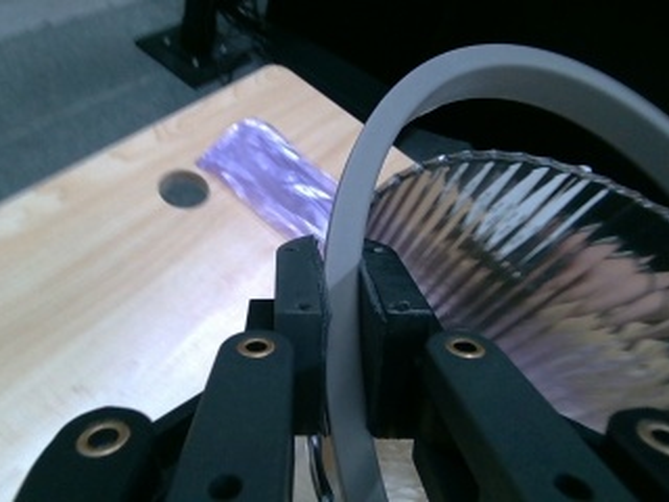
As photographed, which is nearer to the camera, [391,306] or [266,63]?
[391,306]

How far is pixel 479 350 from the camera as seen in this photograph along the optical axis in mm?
73

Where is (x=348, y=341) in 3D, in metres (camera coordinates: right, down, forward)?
(0.003, 0.018, 0.092)

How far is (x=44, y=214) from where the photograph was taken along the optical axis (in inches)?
14.76

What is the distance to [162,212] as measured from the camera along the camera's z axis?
0.416 meters

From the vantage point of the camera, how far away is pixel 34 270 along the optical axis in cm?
34.5

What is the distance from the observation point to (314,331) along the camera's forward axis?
7.9 centimetres

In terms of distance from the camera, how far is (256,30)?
1.560 metres

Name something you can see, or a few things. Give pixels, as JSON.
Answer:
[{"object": "ring", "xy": [500, 72]}]

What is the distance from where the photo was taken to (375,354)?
8.2 centimetres

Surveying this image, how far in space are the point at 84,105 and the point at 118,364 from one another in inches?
48.92

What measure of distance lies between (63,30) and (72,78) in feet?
0.828

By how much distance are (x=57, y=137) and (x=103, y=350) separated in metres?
1.127

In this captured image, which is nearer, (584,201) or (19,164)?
(584,201)

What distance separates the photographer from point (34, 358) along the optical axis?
311 millimetres

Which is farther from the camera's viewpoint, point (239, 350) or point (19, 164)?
point (19, 164)

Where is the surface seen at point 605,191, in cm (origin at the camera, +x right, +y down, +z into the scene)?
(11.1, -2.5, 19.7)

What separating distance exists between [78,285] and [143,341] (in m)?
0.073
